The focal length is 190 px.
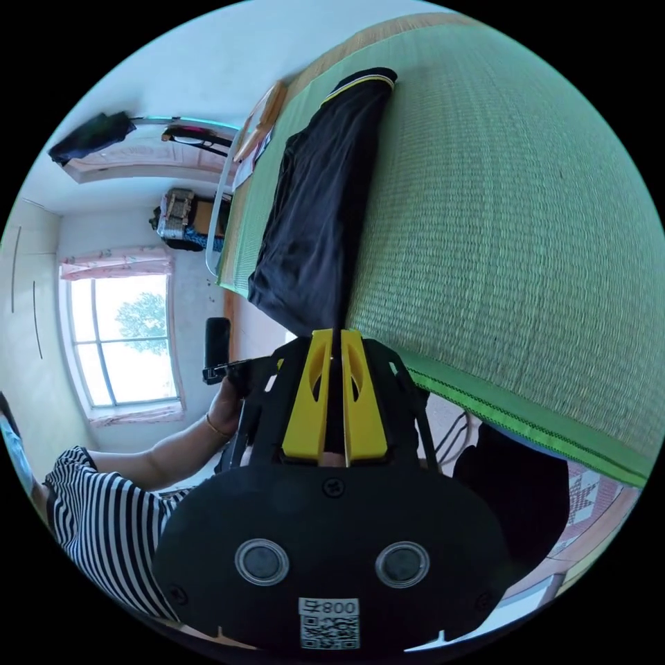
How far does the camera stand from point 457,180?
0.141 metres

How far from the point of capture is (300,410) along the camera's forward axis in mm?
72

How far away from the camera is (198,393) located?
11.066 ft

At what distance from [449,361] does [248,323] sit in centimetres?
299.8

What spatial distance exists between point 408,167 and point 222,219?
3.027 m

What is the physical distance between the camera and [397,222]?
202 millimetres

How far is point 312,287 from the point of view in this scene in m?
0.299

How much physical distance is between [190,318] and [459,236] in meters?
3.950

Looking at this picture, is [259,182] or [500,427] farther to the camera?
[259,182]

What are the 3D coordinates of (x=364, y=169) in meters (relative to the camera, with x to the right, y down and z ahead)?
(0.040, -0.230, 0.208)

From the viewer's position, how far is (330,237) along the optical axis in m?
0.248

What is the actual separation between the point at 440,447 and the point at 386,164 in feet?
3.374

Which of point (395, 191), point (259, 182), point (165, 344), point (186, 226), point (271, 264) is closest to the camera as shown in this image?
point (395, 191)

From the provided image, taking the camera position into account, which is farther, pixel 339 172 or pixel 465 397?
pixel 339 172

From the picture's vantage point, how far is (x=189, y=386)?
321.7cm

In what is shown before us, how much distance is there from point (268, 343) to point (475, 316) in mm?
2257

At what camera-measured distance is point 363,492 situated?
0.142 ft

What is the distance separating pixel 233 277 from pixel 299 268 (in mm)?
595

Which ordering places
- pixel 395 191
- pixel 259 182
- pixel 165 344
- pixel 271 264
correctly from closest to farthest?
pixel 395 191
pixel 271 264
pixel 259 182
pixel 165 344

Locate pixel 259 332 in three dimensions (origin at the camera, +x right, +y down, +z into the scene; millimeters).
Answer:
(-1001, -61, 2447)

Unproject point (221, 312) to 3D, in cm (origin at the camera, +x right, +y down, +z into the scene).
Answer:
(-216.7, -46.8, 331.2)

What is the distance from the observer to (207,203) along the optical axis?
2.014m
